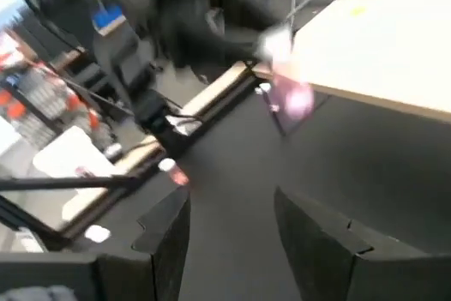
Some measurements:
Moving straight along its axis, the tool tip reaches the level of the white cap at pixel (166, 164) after 0.404 meters.
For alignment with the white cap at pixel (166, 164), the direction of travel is left.
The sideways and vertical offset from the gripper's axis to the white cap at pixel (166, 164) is 0.087 meters left and 0.166 meters down.
